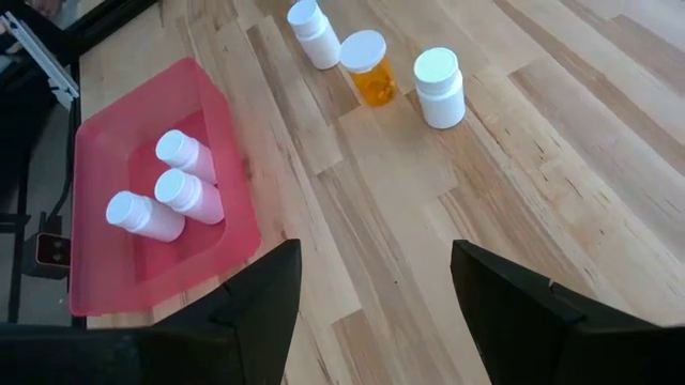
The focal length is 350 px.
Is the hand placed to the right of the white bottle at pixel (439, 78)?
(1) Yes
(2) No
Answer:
2
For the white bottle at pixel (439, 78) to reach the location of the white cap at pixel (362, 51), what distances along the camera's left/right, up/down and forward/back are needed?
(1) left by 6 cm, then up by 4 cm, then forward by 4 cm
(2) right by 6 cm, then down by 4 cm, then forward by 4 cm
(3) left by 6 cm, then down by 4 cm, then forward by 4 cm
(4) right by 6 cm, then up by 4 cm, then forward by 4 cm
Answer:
1
